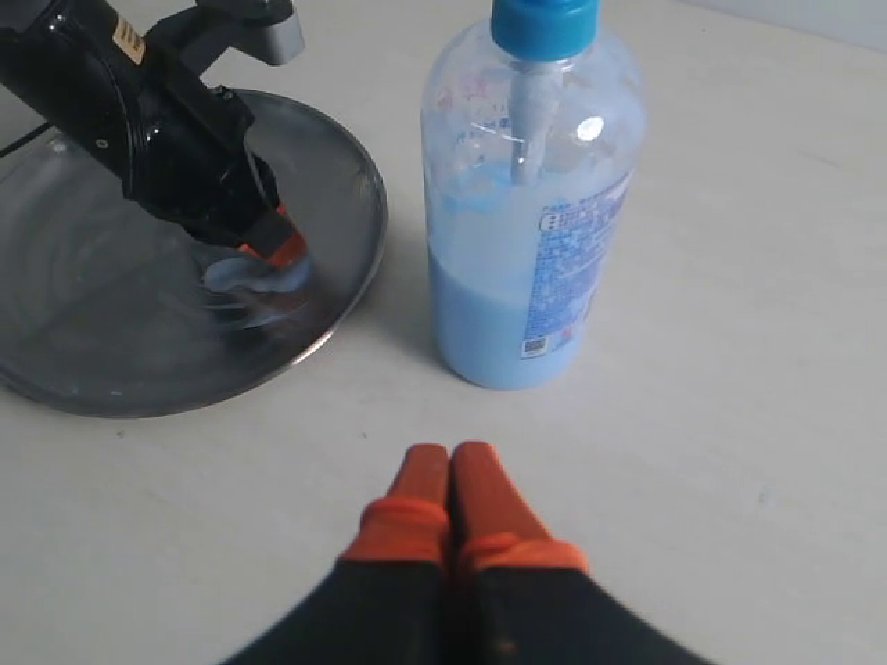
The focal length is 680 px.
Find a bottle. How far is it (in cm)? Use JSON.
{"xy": [534, 182], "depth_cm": 24.5}
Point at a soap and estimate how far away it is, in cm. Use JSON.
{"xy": [243, 277], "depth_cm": 40.8}
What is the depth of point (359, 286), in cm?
39.2
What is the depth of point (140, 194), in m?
0.310
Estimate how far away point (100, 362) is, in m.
0.378
